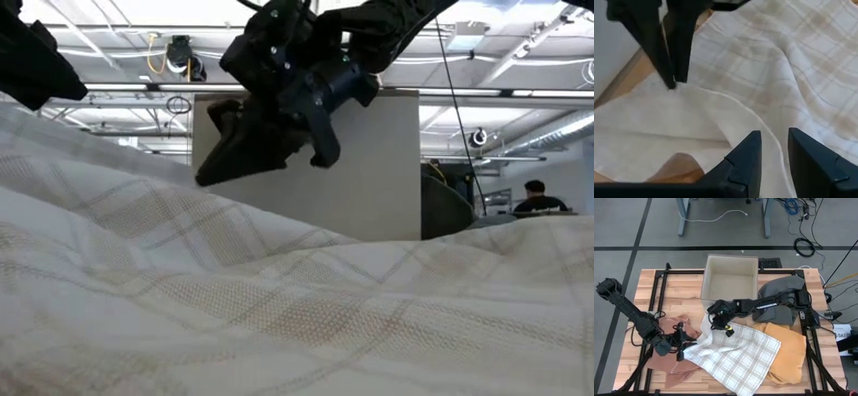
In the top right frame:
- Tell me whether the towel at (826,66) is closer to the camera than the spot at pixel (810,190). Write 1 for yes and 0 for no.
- 0
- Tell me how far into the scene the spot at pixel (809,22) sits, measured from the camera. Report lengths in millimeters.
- I'd estimate 375 mm.
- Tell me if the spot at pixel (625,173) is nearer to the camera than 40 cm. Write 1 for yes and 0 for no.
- 1
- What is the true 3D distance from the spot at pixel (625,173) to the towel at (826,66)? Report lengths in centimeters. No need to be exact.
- It's about 29 cm.
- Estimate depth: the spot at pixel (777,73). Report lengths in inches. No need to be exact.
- Somewhere near 11 in.
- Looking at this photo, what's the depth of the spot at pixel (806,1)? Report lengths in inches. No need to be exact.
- I'd say 15 in.
